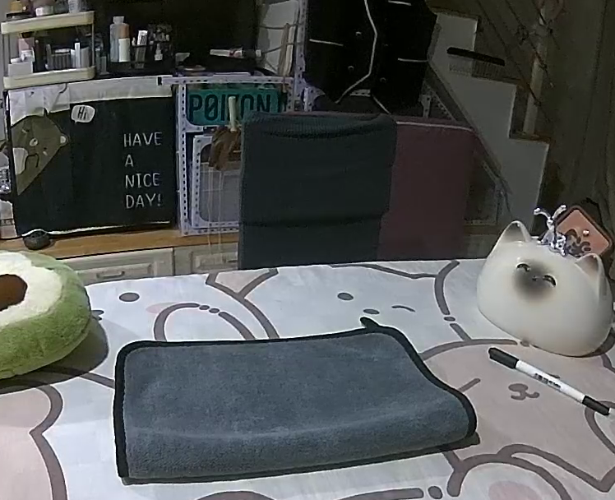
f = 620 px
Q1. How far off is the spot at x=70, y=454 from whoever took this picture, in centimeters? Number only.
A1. 44.9

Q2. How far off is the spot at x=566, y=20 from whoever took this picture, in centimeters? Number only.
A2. 279.7

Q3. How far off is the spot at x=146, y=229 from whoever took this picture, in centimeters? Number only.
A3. 230.1

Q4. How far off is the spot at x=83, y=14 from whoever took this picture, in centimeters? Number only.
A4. 196.6

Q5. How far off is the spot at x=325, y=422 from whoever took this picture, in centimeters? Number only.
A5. 49.3

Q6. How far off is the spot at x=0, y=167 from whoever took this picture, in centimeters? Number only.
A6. 216.7

